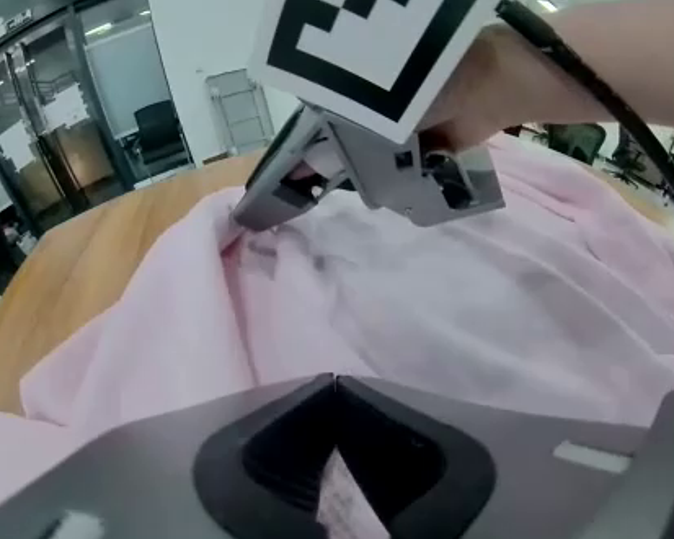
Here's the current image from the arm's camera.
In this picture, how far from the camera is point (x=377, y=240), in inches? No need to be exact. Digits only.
8
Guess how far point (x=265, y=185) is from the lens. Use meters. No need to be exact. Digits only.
0.14
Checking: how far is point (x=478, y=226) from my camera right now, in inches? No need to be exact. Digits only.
8
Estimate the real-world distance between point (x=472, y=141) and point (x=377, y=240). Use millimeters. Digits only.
106
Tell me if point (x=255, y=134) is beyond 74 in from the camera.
Yes.
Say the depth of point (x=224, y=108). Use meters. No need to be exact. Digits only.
2.44
